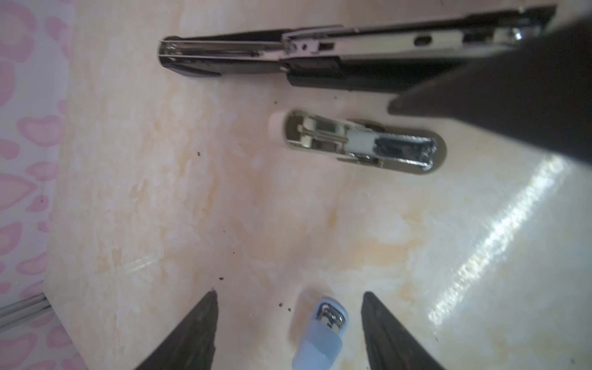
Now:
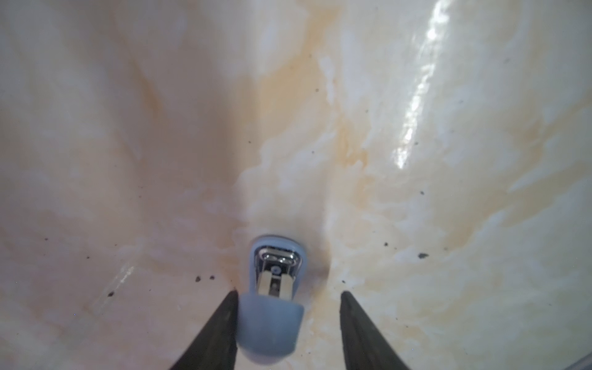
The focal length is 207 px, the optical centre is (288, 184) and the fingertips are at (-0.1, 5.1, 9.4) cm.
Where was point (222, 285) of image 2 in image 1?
[291, 318]
